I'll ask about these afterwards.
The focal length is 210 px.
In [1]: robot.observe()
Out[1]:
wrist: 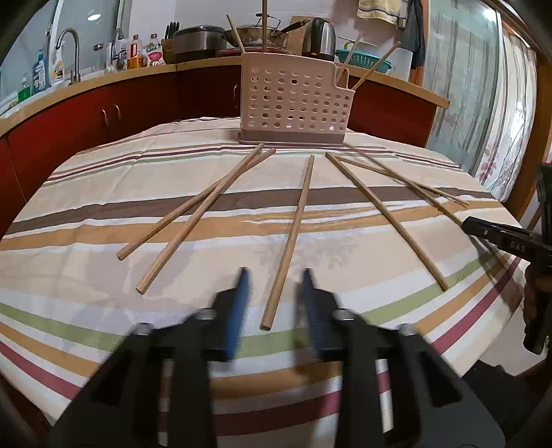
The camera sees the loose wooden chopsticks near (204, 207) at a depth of 17.8 cm.
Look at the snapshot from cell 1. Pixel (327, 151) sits 31.7 cm from the camera.
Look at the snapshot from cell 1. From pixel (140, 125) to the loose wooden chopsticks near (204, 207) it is 77.2 cm.
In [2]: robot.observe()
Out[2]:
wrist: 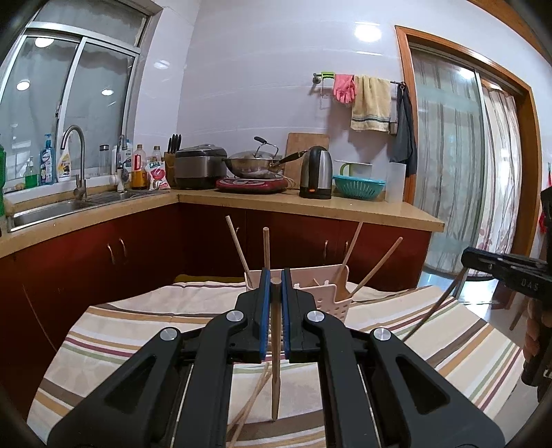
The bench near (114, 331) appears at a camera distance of 29.8 cm.
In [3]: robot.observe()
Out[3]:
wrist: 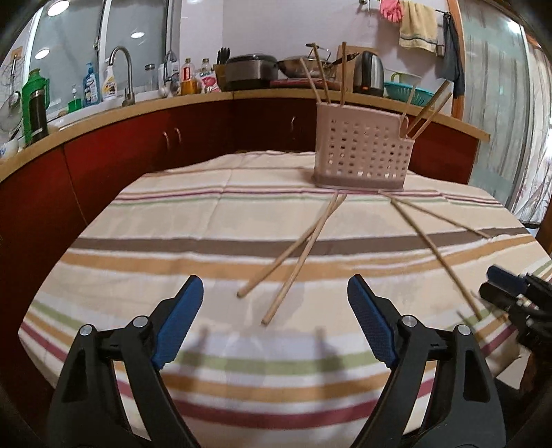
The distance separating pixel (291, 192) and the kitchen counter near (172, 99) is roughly 61.6 cm.
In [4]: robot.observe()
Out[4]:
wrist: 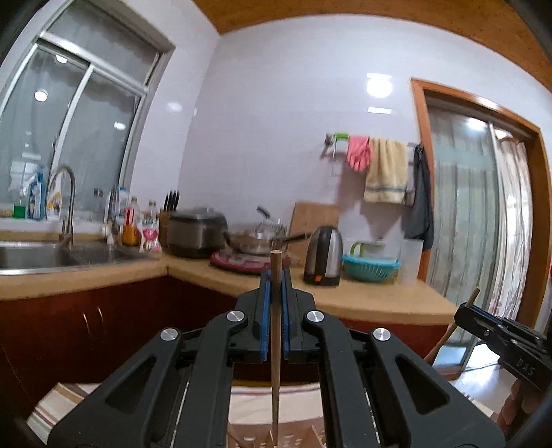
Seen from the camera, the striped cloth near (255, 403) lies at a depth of 35.9 cm.
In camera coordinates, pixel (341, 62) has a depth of 115.9 cm.
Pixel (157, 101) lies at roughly 115.9 cm from the camera.
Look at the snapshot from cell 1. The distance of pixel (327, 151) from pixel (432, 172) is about 22.9 cm.
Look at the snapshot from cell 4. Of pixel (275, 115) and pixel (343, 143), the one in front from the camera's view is pixel (343, 143).
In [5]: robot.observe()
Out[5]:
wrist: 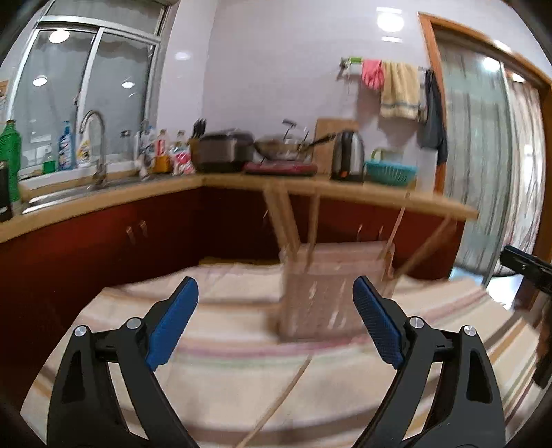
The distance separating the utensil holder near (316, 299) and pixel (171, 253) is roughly 70.8 cm.
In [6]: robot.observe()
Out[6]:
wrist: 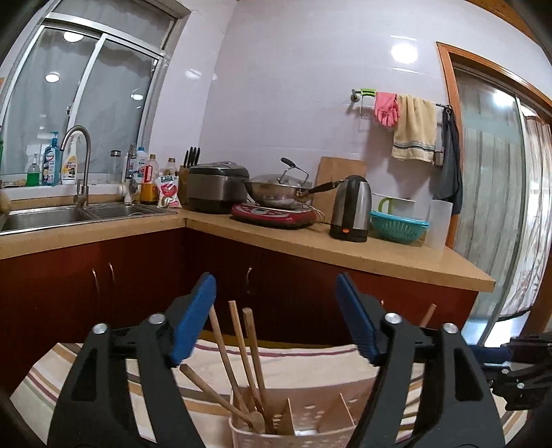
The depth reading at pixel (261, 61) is 120.6 cm.
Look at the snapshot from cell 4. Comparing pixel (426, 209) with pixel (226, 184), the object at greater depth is pixel (226, 184).
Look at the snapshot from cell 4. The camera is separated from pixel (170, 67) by 115.7 cm.
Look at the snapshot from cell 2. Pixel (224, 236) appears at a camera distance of 89.3 cm.
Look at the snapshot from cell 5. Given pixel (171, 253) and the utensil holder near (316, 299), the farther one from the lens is pixel (171, 253).
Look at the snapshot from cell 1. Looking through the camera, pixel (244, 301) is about 10.1 cm away.
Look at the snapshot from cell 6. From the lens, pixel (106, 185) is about 87.6 cm away.
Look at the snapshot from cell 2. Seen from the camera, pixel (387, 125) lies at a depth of 101.1 cm.
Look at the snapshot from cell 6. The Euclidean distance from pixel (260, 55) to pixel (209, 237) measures 136.1 cm.
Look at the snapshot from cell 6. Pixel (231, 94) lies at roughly 133.3 cm from the camera.
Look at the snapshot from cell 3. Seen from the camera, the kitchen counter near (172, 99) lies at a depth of 60.4 cm.
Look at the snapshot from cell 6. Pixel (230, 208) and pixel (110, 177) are 78.9 cm apart.
